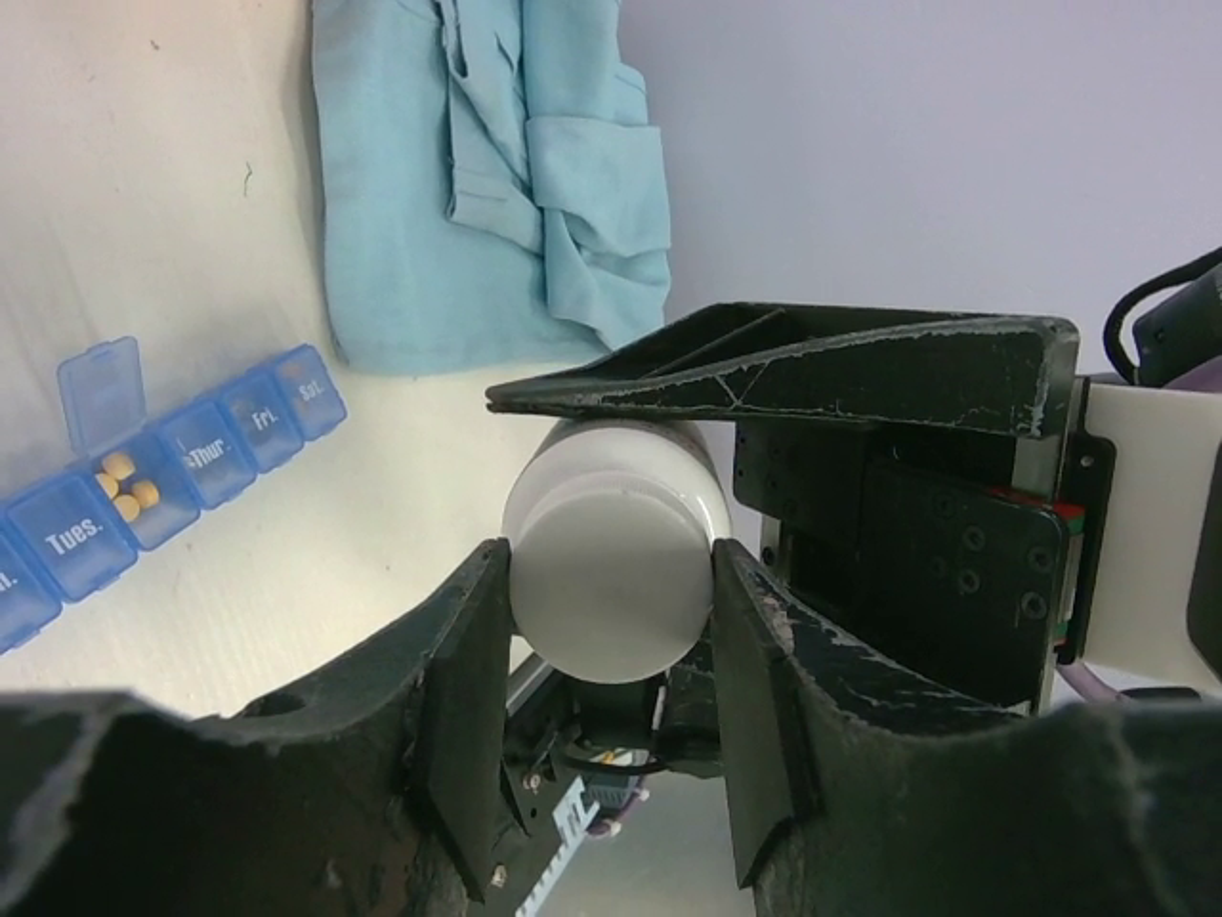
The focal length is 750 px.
Measured across, the lid at x=100, y=381 comes to 2.5cm.
Out of the blue cloth and the lid at x=100, y=381, the one further from the camera is the blue cloth.
The camera depth at the blue pill organiser at x=65, y=539 is 24.1cm.
